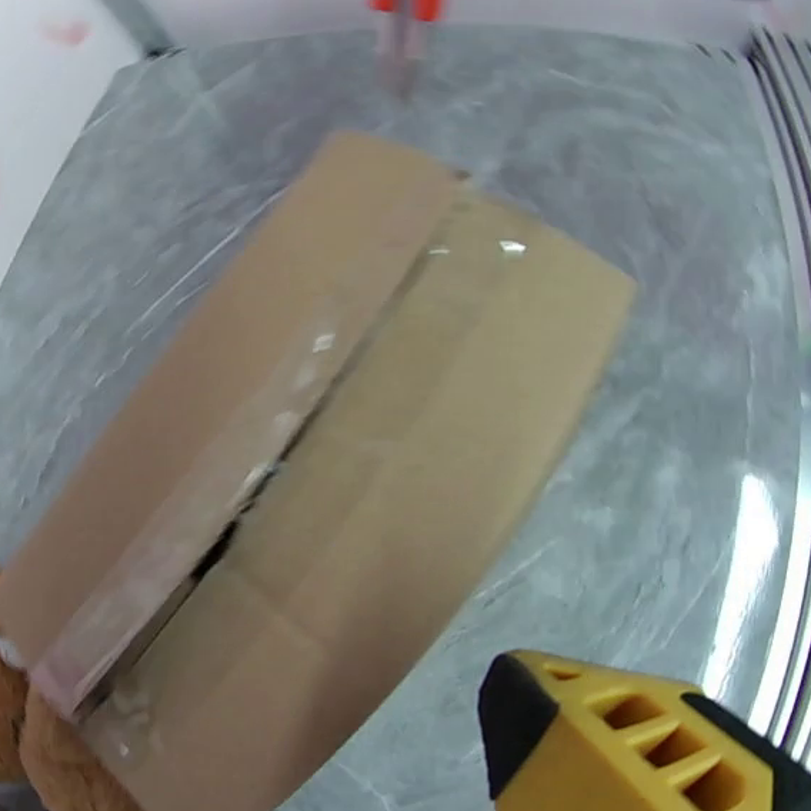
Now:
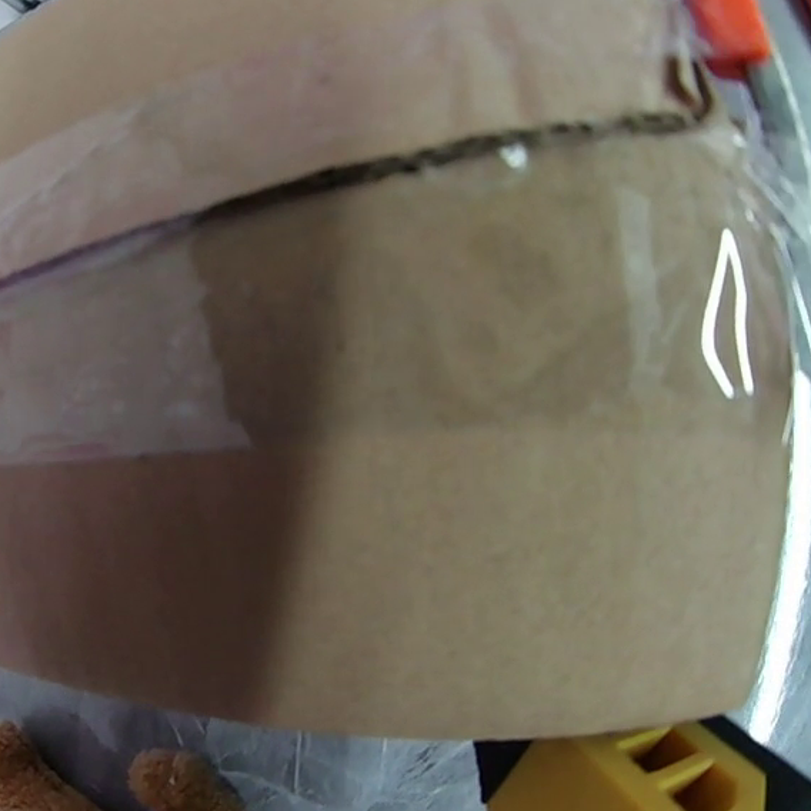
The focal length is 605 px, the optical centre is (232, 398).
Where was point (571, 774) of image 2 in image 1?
on the gripper
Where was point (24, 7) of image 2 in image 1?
[146, 55]
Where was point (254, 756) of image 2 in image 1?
hidden
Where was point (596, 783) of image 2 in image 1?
on the gripper
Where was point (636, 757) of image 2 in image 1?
on the gripper
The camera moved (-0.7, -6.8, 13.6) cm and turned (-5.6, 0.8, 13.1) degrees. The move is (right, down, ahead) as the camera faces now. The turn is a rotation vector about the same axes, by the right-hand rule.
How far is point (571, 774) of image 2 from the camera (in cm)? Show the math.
In image 1: it moves with the camera, so can't triangulate
Estimated depth: about 5.6 cm
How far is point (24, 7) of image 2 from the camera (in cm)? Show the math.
In image 1: (146, 55)
Lens distortion: too large to triangulate
Estimated depth: about 48.8 cm
